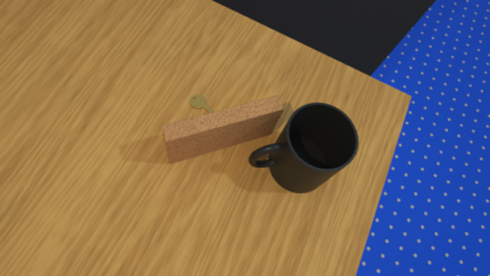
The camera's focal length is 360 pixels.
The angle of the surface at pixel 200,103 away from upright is 89°.
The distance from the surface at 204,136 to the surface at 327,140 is 16.7 centimeters.
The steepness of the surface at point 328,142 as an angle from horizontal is 90°.
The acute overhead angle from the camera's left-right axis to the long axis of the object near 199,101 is 22°.
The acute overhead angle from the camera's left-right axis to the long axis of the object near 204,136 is 20°.
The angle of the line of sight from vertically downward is 23°.
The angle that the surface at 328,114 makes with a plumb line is 0°.
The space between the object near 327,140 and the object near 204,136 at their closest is 1.3 centimeters.
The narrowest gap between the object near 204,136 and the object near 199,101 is 2.6 centimeters.
